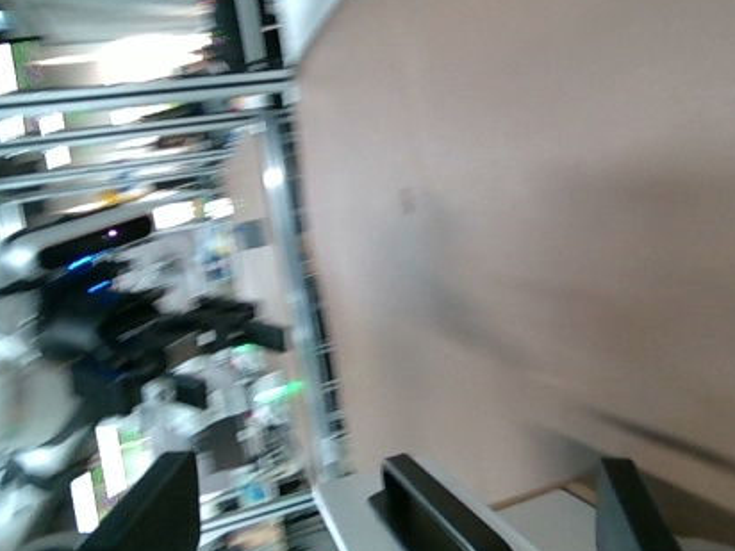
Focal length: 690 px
Query: distance from camera to pixel x=596, y=246? Roughly is fine.
Result: Pixel x=596, y=246 sits about 17 inches away.
Query: Estimate the camera's range to pixel x=425, y=13. Roughly is fine.
Result: Maybe 25 inches.
Query: Please tell me the depth of pixel x=461, y=189 as seen from the camera. Roughly is fine.
Result: Depth: 25 inches.
Query: What's the depth of pixel x=678, y=143 in this frame? Roughly is fine.
Result: 13 inches.
Query: Pixel x=75, y=98 and pixel x=664, y=320: which of them is farther from the lens?
Result: Pixel x=75, y=98 lies farther out.
Query: Report the depth value at pixel x=714, y=452. Roughly is fine.
Result: I'd say 14 inches.
Query: What is the Euclidean distance between pixel x=461, y=189 and pixel x=75, y=98? Roughly is fine.
Result: I'd say 37 inches.
Query: Now find how far pixel x=678, y=143 is from pixel x=596, y=246. Roughly is fine.
Result: Roughly 4 inches.
